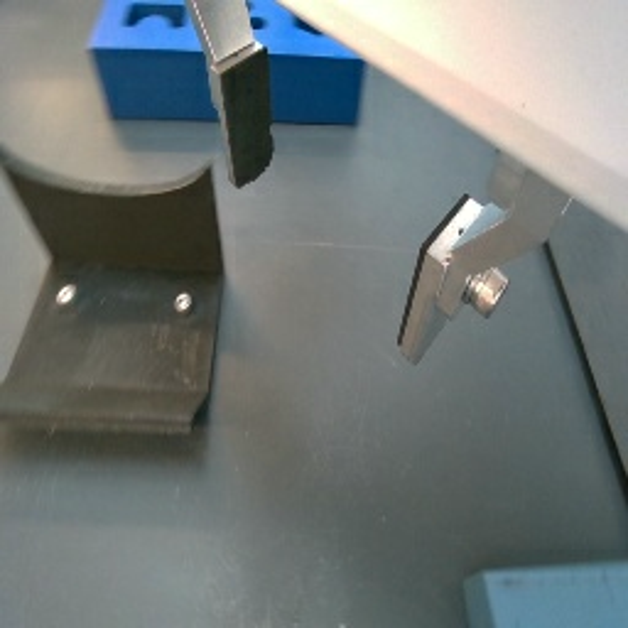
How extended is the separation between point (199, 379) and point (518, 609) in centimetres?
18.6

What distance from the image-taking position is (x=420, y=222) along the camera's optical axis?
12.25 inches

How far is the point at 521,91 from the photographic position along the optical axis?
0.062 m

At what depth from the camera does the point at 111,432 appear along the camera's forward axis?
22.1 cm

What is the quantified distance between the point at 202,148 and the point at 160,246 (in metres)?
0.112

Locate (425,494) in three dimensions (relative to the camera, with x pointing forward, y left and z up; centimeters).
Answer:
(21.7, -6.8, -7.7)

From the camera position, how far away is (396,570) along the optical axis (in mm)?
200

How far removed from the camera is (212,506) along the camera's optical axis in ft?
0.682

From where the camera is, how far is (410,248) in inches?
11.74

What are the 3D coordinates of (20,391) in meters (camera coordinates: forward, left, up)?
(0.211, 0.159, -0.032)

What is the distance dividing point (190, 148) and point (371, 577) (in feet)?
0.937

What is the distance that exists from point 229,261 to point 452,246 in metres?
0.202

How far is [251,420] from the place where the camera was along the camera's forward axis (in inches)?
9.06

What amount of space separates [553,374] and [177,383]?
9.67 inches

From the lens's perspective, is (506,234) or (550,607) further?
(550,607)

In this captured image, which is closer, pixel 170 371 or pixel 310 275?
pixel 170 371

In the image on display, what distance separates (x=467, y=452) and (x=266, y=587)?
0.426 feet

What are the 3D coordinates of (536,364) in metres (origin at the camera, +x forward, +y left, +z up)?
(0.259, -0.156, -0.026)

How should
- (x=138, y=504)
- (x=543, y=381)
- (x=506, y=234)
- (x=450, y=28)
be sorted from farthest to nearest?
1. (x=543, y=381)
2. (x=138, y=504)
3. (x=506, y=234)
4. (x=450, y=28)

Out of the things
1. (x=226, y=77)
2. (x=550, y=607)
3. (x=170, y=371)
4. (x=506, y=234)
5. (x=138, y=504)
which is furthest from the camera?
(x=170, y=371)

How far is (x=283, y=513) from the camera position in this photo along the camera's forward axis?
0.684ft

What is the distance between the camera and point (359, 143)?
0.351 m
